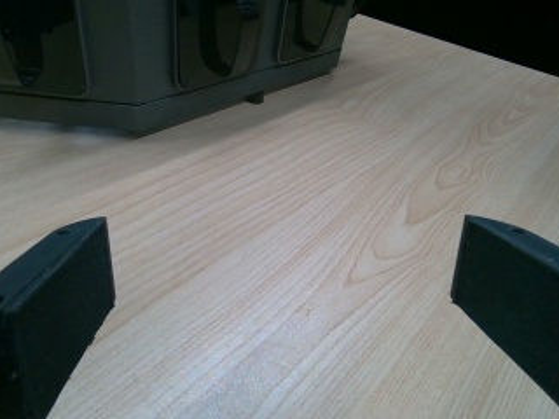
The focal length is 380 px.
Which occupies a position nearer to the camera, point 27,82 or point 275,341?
point 275,341

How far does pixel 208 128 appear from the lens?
30.9 centimetres

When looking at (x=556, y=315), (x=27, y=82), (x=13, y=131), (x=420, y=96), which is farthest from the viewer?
(x=420, y=96)

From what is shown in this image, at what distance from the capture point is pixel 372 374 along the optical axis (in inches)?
6.61

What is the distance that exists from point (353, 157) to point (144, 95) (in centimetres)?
16.6

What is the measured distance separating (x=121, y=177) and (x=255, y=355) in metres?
0.148

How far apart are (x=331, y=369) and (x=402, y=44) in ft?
1.840

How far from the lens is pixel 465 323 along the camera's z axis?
198mm

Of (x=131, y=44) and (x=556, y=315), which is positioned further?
(x=131, y=44)

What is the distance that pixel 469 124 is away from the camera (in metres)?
0.397

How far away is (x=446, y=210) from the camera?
0.274 meters

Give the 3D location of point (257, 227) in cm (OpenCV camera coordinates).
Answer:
(-1.4, 1.1, 22.7)

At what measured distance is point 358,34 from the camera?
611 mm

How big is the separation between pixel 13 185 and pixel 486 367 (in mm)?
274

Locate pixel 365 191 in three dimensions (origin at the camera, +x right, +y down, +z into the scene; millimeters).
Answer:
(60, -13, 276)

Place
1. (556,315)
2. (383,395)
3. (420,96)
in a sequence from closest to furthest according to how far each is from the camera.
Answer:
1. (556,315)
2. (383,395)
3. (420,96)

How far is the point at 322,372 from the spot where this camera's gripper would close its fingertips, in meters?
0.082

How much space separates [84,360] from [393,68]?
478 millimetres

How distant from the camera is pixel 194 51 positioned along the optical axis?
26.8 cm

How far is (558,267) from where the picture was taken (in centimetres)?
7.4

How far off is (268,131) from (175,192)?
0.113 meters

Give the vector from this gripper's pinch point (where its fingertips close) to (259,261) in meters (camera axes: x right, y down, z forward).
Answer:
(-0.010, 0.020, 0.092)

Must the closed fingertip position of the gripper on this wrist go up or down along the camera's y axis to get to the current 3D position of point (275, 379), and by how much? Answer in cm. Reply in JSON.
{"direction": "down", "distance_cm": 6.3}

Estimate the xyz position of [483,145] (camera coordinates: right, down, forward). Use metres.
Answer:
(0.184, -0.058, 0.363)

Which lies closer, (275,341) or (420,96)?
(275,341)

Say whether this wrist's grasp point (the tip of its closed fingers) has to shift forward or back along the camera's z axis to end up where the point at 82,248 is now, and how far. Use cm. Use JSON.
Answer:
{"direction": "back", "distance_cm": 3.7}

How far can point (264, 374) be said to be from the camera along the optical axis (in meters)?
0.159
